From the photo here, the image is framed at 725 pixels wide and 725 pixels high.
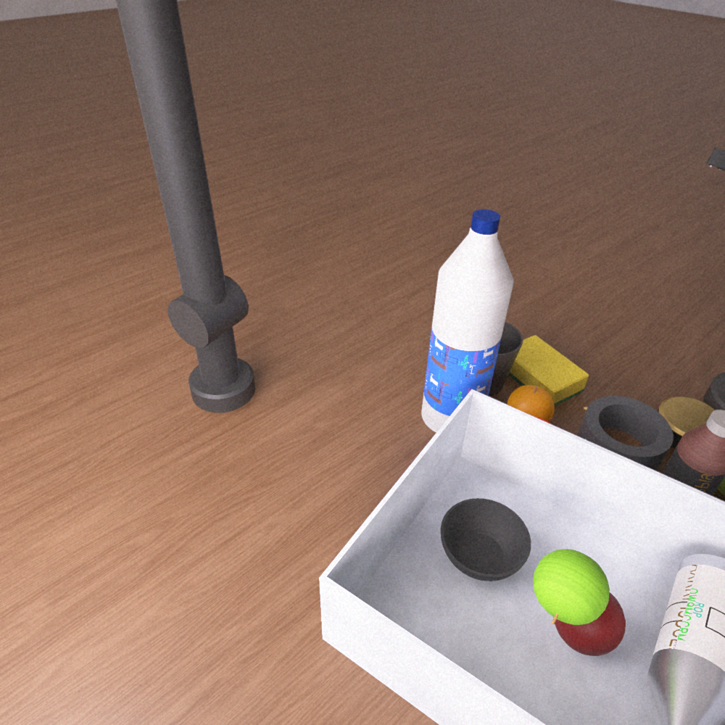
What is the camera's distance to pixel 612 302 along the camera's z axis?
106.2 centimetres

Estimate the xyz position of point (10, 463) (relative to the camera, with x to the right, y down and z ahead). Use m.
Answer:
(-0.457, 0.131, 0.751)

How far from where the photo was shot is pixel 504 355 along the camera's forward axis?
79.8 cm

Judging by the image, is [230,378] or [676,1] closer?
[230,378]

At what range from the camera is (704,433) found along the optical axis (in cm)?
64.2

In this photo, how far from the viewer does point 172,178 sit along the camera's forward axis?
2.038 ft

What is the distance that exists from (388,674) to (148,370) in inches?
22.61

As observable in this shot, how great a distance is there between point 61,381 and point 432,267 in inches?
27.02

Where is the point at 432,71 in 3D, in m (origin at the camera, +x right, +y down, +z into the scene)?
(0.273, -1.135, 2.256)

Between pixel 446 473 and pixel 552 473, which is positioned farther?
pixel 446 473

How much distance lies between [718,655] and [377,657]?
0.303 meters

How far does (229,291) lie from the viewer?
29.53 inches

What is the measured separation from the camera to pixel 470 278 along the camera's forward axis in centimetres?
64.8

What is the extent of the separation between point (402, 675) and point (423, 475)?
20.5 cm

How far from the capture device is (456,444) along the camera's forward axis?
2.378 feet

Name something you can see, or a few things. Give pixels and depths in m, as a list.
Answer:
- bottle [467, 320]: 0.673 m
- bowl [485, 539]: 0.672 m

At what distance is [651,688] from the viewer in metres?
0.528

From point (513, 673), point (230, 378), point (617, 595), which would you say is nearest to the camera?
point (513, 673)
